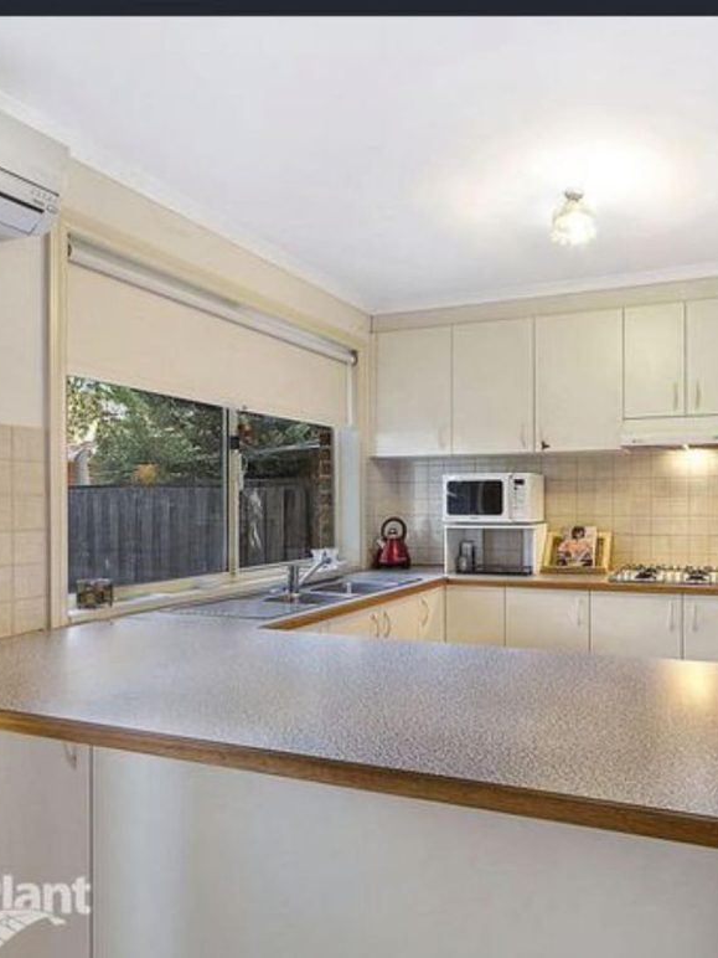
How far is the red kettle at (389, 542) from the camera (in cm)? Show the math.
Endpoints: (391, 516), (391, 569)
Real size ≈ 28.8 cm
Size in pixels = 569 − 516 = 53 px
Focal length ≈ 690 px
Depth = focal length × real size / size in pixels = 690 × 28.8 / 53 = 374.9 cm
